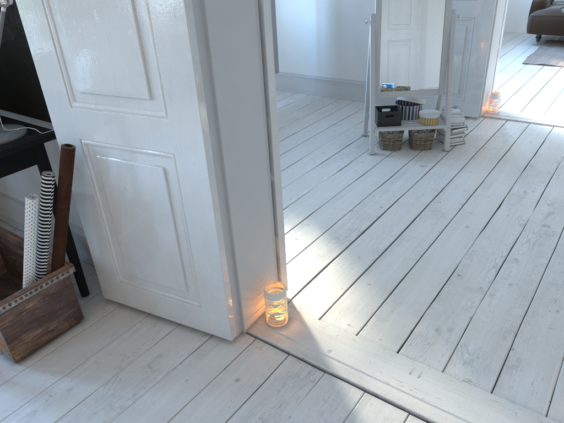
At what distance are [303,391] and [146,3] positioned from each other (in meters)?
1.30

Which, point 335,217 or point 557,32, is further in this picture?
point 557,32

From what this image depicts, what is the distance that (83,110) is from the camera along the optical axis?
1.65 meters

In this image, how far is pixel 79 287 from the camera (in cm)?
216

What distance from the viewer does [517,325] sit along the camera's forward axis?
1.88m

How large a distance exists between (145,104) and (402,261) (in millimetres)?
1382

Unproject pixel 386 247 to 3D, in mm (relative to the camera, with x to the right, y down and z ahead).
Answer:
(517, 134, 2408)

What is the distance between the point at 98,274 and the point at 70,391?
517 mm

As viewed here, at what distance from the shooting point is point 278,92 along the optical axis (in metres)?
5.00

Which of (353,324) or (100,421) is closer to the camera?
(100,421)

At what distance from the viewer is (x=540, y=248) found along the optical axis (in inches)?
91.6

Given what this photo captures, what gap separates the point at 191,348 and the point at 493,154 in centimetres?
248

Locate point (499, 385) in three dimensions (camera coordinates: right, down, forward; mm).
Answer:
(732, 557, 1645)

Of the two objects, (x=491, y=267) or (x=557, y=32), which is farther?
(x=557, y=32)

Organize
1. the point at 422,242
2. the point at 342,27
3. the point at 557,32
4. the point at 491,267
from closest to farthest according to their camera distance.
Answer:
the point at 491,267
the point at 422,242
the point at 342,27
the point at 557,32

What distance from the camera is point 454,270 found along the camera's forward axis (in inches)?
87.6

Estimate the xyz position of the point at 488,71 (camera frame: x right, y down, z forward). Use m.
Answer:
(1.63, -1.17, 3.85)

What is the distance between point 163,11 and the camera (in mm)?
1319

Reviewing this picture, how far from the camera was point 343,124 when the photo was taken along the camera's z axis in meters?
4.03

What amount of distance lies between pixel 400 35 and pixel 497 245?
1.61 meters

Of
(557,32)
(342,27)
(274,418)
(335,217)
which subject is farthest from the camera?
(557,32)

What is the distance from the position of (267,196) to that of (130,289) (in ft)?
2.35

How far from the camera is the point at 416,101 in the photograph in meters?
3.45
